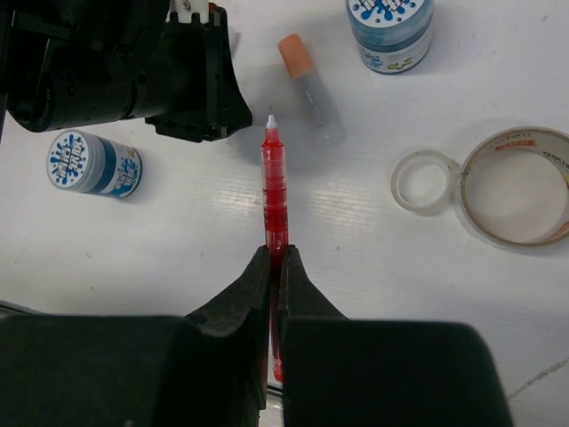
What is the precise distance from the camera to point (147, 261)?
39.2 cm

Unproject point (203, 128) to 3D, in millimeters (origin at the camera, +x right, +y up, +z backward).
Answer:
(-68, 63, -267)

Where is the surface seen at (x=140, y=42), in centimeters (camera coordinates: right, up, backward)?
(-7.7, 8.6, -17.6)

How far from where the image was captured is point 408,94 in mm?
309

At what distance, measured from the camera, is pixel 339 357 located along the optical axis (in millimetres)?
31

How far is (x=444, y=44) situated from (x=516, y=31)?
54 millimetres

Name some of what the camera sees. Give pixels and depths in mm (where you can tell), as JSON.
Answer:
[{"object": "clear tape ring", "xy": [513, 186]}, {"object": "thin red pen", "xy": [273, 187], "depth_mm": 133}, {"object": "smaller clear ring", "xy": [425, 181]}]

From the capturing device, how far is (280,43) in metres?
0.340

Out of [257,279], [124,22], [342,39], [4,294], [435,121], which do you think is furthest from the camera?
[4,294]

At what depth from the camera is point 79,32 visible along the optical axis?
0.156m

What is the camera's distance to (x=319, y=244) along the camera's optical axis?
325 millimetres

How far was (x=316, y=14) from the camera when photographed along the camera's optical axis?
34.6 cm

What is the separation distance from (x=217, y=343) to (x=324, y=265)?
0.283m

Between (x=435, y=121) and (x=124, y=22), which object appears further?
(x=435, y=121)

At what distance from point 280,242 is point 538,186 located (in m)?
0.237

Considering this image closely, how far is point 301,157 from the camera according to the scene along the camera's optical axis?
0.338m

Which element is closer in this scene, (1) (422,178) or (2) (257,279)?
(2) (257,279)

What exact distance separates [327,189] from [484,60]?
17.1 centimetres
